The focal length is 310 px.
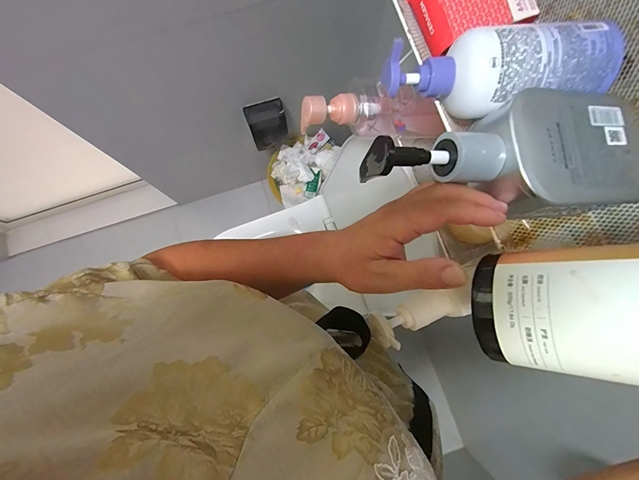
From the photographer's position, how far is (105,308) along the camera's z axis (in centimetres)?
21.3

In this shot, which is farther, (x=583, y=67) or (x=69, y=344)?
(x=583, y=67)

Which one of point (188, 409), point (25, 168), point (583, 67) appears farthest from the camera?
point (25, 168)

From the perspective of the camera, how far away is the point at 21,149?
41.66 inches

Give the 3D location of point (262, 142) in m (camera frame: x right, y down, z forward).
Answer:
(-0.187, -0.319, 1.006)

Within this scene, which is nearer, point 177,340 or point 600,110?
point 177,340

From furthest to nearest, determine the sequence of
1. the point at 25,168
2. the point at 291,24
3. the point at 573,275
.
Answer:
the point at 25,168 → the point at 291,24 → the point at 573,275

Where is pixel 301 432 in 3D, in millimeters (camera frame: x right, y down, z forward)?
(-11, 124, 197)

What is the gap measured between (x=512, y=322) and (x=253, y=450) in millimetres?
162

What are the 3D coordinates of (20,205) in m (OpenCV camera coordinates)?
(-1.256, -0.145, 1.289)

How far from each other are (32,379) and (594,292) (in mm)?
287

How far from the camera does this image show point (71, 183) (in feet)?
4.249

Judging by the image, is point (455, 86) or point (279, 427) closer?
point (279, 427)

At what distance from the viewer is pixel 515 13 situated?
28.9 centimetres

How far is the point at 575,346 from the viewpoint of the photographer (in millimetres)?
153

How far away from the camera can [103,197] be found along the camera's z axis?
55.68 inches

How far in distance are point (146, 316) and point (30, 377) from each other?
0.067 meters

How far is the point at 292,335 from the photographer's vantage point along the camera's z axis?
23.8 centimetres

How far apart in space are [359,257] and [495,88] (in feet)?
0.550

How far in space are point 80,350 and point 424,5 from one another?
1.346 feet

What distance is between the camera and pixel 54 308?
0.643 feet

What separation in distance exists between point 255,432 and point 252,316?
7.9 centimetres

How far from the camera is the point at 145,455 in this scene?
146 mm
